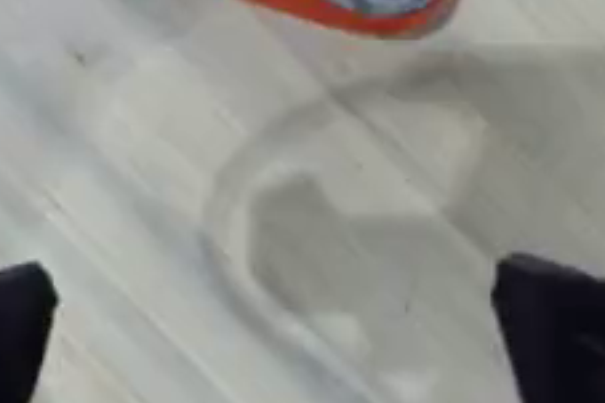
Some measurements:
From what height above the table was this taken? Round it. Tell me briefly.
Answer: It's 18 inches up.
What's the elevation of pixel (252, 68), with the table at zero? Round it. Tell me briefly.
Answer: It's 0 inches up.
